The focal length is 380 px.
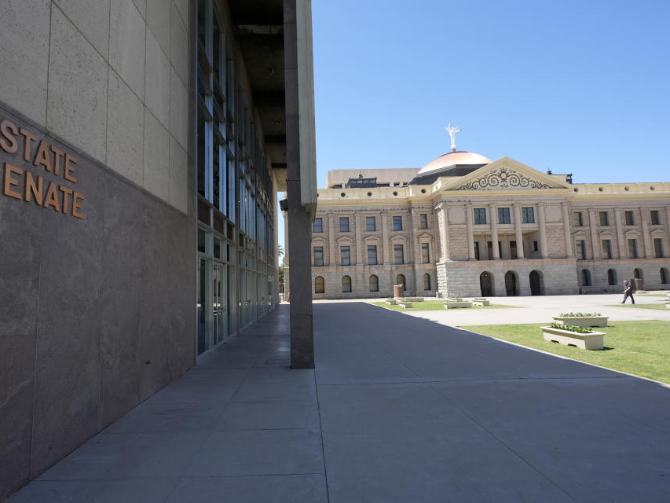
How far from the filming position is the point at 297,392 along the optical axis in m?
6.80

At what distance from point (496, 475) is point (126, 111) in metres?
6.75

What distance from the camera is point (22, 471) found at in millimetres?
3603

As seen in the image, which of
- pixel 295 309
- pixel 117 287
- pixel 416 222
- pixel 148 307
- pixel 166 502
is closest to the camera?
pixel 166 502

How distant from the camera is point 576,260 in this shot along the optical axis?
2075 inches

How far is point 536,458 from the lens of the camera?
411 cm

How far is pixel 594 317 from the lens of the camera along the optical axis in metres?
13.5

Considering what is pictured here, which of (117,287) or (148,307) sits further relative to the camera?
(148,307)

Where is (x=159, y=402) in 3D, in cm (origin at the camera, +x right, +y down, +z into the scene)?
(-289, 248, 622)

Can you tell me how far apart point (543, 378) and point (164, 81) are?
30.7ft

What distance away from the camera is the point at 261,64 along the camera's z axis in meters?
18.6

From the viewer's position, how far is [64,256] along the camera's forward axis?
4.20 m

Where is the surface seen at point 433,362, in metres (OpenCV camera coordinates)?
(2.31, 2.62, 9.14)

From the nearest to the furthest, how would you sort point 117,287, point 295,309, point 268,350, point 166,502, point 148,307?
point 166,502
point 117,287
point 148,307
point 295,309
point 268,350

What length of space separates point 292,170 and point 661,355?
983 cm

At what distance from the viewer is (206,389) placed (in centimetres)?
705

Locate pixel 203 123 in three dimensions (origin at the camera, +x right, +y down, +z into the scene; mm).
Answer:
(-3772, -3639, 10849)

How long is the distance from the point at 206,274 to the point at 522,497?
9333 mm

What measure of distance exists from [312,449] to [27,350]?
311 cm

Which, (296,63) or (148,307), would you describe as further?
(296,63)

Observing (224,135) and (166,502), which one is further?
(224,135)

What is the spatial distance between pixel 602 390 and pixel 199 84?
1125cm

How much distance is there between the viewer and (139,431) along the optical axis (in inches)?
196
